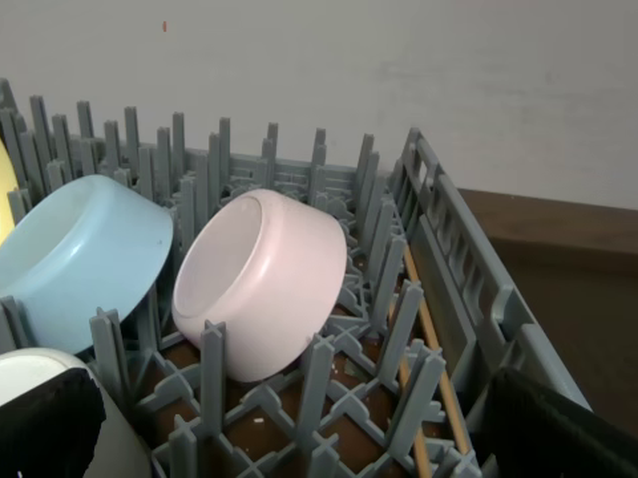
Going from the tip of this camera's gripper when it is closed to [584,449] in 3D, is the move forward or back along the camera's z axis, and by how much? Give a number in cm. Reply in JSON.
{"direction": "back", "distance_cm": 2.7}

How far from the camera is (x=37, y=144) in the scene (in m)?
0.45

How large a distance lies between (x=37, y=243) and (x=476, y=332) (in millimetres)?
266

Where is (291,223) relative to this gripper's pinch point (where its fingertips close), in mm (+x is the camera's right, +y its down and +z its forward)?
(-7, -42, 140)

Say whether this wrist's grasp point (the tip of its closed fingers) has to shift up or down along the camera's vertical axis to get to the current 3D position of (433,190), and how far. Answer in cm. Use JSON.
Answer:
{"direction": "up", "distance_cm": 7.7}

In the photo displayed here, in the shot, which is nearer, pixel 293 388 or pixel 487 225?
pixel 293 388

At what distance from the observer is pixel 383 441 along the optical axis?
25.3 cm

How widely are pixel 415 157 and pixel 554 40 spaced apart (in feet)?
0.78

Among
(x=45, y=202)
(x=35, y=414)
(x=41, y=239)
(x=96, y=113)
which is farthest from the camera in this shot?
(x=96, y=113)

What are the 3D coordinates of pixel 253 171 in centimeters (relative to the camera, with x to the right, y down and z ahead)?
(-8.2, -8.2, 52.5)

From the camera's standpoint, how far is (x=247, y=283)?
0.703ft

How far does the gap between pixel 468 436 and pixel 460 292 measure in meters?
0.09

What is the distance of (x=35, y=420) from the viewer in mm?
69

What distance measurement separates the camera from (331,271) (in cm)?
23.2

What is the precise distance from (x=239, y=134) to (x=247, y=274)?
40.4 cm

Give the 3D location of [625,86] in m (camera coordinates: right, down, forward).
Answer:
(0.374, -0.187, 0.555)

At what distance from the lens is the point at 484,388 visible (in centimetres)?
26.0

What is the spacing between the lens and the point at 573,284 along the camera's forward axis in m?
0.45

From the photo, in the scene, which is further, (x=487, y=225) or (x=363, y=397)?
(x=487, y=225)

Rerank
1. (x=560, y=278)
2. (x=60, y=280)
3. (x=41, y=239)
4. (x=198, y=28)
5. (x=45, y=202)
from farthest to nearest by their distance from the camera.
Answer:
(x=198, y=28) → (x=560, y=278) → (x=45, y=202) → (x=41, y=239) → (x=60, y=280)

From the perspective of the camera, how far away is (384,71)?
54.2 centimetres

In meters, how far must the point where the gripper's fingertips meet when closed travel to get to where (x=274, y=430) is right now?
0.18

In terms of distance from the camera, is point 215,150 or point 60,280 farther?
point 215,150

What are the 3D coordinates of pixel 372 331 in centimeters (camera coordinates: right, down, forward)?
(4.0, 7.0, 33.1)

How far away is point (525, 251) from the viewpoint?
0.48m

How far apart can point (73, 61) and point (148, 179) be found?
0.769 ft

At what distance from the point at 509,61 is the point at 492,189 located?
16.9 cm
